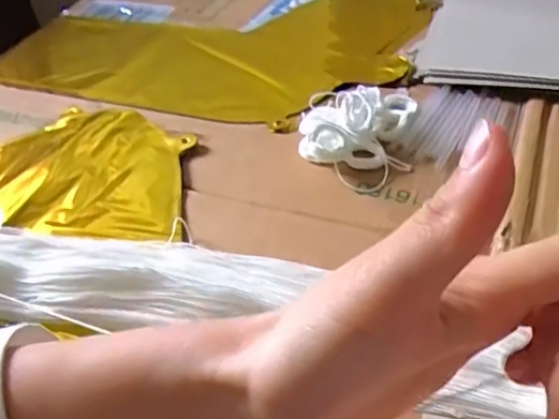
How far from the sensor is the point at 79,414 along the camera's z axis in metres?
0.154

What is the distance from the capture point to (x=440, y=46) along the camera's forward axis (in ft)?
1.714

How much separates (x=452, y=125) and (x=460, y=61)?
11.4 cm

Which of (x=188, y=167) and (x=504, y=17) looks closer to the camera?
(x=188, y=167)

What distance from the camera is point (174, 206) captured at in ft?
1.272

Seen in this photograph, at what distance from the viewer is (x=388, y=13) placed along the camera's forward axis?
0.614 meters

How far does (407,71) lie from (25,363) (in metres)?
0.395

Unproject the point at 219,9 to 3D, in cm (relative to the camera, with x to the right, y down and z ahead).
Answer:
(-6.2, -20.7, 63.5)

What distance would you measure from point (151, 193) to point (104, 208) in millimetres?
31

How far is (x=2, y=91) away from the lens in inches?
20.85

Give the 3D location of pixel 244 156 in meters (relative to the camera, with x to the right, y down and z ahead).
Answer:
(-0.025, -0.037, 0.431)

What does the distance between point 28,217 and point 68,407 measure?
0.263 m

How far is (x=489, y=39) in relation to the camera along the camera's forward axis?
20.43 inches

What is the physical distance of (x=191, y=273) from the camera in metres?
0.313

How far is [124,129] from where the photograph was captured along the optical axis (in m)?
0.453

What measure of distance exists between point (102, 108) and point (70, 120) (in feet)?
0.089

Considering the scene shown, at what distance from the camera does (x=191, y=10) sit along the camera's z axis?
63.9cm

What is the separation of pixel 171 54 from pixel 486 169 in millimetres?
475

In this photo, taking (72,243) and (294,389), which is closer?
(294,389)

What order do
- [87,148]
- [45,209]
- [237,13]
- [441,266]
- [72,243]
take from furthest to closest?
[237,13] > [87,148] > [45,209] > [72,243] > [441,266]

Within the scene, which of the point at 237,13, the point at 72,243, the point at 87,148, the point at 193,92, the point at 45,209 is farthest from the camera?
the point at 237,13

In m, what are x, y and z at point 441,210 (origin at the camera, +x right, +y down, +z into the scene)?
(0.034, 0.000, 0.125)

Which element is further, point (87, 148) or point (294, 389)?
point (87, 148)
